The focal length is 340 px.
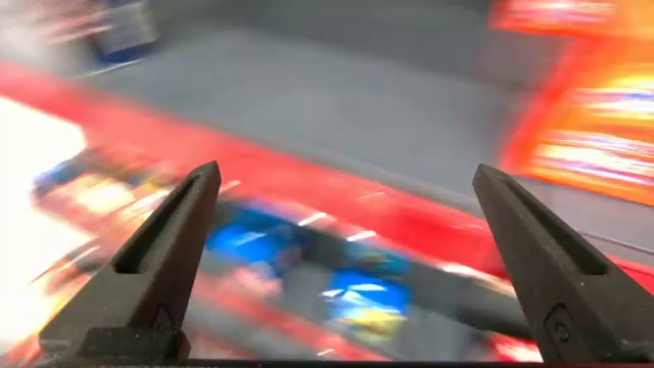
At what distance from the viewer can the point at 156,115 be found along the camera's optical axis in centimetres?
27.7

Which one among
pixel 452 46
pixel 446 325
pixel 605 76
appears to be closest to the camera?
pixel 605 76

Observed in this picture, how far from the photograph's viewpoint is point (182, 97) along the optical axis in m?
0.291

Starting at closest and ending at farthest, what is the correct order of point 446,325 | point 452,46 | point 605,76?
point 605,76, point 452,46, point 446,325

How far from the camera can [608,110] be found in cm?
17.8

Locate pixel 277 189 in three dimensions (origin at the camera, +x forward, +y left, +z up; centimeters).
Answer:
(26.1, 3.7, -0.5)

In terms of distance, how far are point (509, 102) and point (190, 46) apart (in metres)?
0.309

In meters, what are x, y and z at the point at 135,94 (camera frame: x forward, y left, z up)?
(0.295, 0.168, 0.078)

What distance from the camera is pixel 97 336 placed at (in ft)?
0.199

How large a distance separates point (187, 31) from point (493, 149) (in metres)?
0.328

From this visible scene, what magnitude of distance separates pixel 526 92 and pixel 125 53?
14.58 inches

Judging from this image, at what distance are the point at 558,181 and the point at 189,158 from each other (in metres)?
0.276

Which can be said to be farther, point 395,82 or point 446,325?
point 446,325

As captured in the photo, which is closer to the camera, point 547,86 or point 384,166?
point 384,166

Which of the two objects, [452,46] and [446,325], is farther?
[446,325]

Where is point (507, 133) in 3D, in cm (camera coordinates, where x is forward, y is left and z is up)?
(26.3, -14.3, 3.9)

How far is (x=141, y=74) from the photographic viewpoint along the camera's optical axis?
31.4 centimetres

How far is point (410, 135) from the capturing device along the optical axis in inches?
10.33

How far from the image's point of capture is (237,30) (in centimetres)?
35.9

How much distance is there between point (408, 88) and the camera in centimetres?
29.7

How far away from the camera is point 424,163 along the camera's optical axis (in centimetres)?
24.5

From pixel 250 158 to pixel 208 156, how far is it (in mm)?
41

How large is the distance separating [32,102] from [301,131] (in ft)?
0.868
